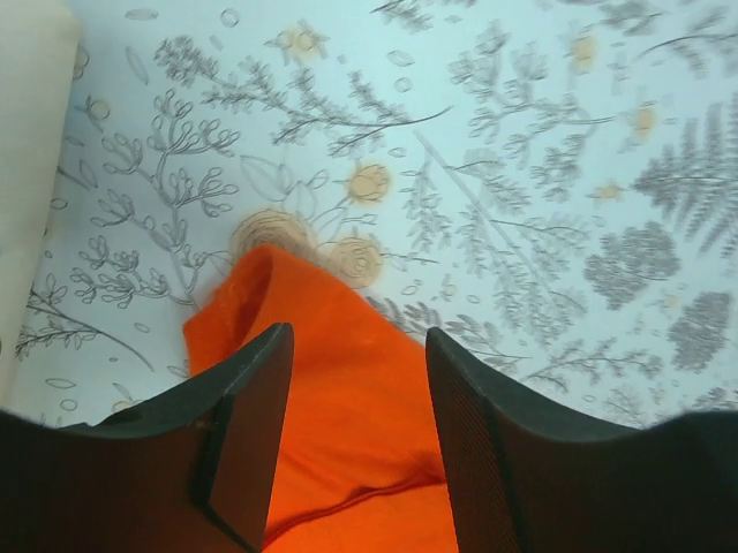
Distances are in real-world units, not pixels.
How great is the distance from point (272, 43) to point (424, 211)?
10.3 cm

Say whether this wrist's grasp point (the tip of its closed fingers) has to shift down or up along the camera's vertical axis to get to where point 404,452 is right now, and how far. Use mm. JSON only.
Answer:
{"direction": "down", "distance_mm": 77}

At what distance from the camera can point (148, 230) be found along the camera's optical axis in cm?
19.5

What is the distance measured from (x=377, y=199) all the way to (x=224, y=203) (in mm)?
72

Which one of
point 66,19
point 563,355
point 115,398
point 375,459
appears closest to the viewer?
point 66,19

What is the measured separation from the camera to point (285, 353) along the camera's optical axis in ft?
0.468

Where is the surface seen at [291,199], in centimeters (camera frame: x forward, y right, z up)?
(20.9, -3.2, 3.7)

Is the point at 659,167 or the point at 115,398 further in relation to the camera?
the point at 659,167

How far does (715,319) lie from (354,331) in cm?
27.3

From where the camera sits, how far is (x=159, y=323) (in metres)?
0.207

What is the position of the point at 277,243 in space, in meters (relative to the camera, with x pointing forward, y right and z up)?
(0.212, -0.039, 0.017)

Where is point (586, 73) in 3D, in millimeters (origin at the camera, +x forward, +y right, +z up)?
(235, 119, 109)

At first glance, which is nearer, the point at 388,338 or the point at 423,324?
the point at 388,338

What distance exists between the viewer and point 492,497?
0.245 feet

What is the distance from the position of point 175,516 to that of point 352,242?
0.169 meters

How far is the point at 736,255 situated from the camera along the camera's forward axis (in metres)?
0.304

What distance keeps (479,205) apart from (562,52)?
87mm

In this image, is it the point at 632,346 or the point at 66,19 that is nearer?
the point at 66,19

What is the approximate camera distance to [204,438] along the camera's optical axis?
0.234 feet

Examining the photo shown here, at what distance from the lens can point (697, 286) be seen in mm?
301

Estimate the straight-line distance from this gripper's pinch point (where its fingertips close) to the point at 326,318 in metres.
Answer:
0.059

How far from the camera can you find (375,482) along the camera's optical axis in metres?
0.250

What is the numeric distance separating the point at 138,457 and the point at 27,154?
0.492ft

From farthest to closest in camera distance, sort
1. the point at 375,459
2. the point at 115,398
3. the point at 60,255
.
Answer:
the point at 375,459, the point at 115,398, the point at 60,255

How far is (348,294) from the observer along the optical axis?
21.1 centimetres

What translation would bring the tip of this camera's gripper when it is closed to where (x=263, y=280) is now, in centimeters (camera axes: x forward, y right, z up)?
(5.2, -4.2, 1.8)

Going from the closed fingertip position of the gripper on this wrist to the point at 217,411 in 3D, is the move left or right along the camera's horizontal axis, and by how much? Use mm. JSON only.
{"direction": "left", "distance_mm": 24}
